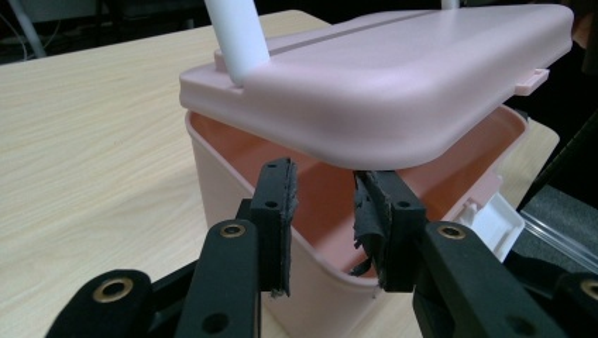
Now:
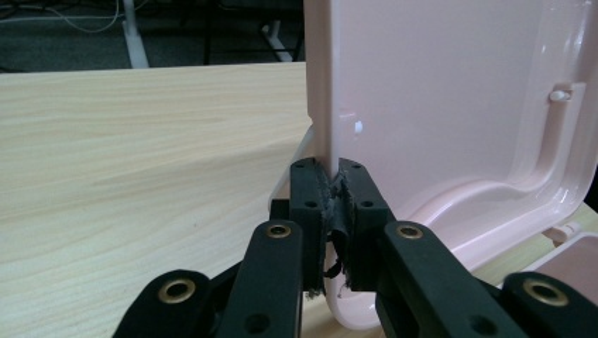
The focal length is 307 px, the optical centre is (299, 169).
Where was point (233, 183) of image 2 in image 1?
[143, 114]
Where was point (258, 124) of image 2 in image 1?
[160, 75]
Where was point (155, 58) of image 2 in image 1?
hidden
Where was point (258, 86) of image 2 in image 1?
[156, 51]
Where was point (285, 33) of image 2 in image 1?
hidden
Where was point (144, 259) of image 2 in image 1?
[77, 168]
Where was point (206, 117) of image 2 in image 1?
[113, 79]
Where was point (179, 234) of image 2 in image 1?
[103, 150]
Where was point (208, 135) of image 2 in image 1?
[116, 90]
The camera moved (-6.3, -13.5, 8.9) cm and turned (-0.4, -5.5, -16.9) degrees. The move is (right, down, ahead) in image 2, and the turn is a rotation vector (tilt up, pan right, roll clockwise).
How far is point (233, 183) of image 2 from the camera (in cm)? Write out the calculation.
Match in image 1: (143, 114)
Lens distortion: small
Corrected for the turn = (143, 114) rotated by (0.4, 5.5, 16.9) degrees = (200, 77)
Shift in y = 77 - 183 = -106 px
Pixels from centre = 77 - 169 = -92 px
Depth = (focal length * move down - pixels from centre * move ahead) / shift = (307 * (-13.5) - (-92) * 8.9) / (-106) = (-4144.5 - (-818.8)) / (-106) = -3325.7 / (-106) = 31.4 cm
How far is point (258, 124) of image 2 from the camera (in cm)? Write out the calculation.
Match in image 1: (160, 75)
Lens distortion: small
Corrected for the turn = (160, 75) rotated by (0.4, 5.5, 16.9) degrees = (225, 45)
Shift in y = 45 - 124 = -79 px
Pixels from centre = 45 - 169 = -124 px
Depth = (focal length * move down - pixels from centre * move ahead) / shift = (307 * (-13.5) - (-124) * 8.9) / (-79) = (-4144.5 - (-1103.6)) / (-79) = -3040.9 / (-79) = 38.5 cm
